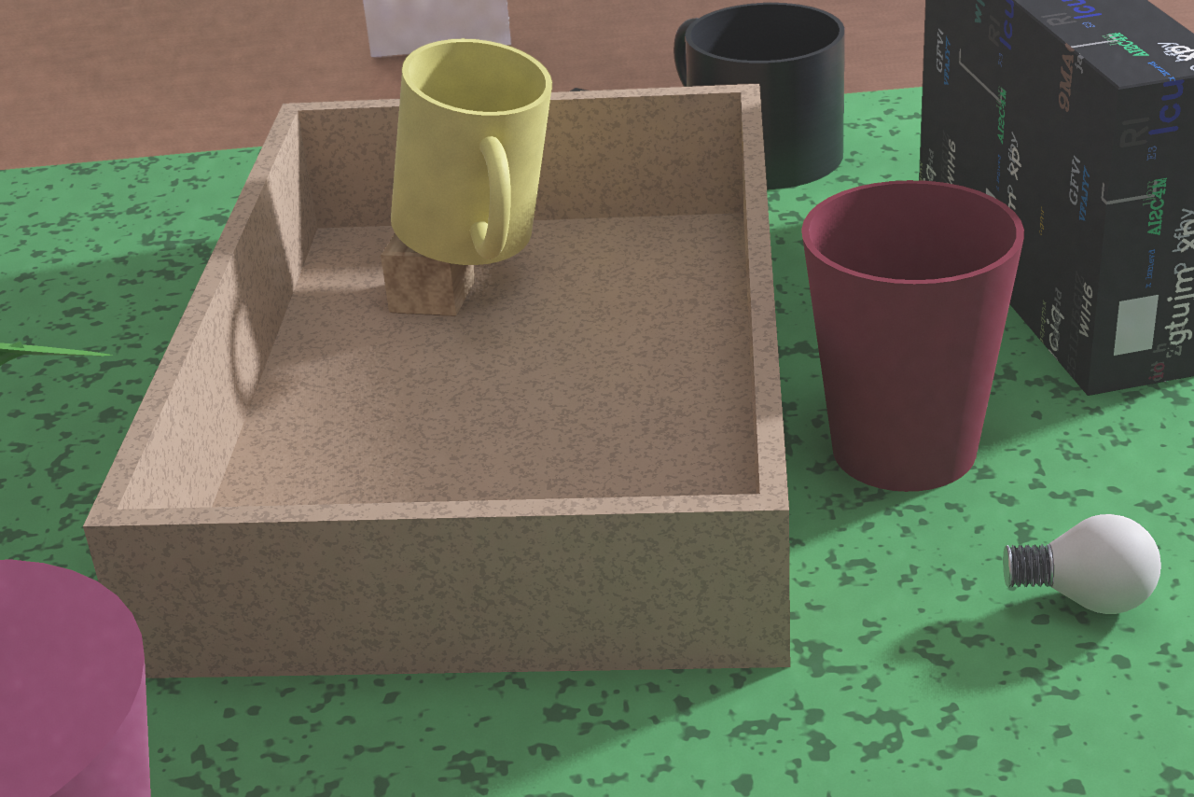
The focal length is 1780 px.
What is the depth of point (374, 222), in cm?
100.3
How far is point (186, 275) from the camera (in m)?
0.977
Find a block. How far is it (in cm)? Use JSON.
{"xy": [423, 282], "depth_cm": 90.6}
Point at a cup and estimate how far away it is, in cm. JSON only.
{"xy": [909, 332], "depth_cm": 71.4}
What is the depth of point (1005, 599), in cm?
70.6
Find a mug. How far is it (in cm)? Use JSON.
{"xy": [784, 85], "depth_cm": 98.3}
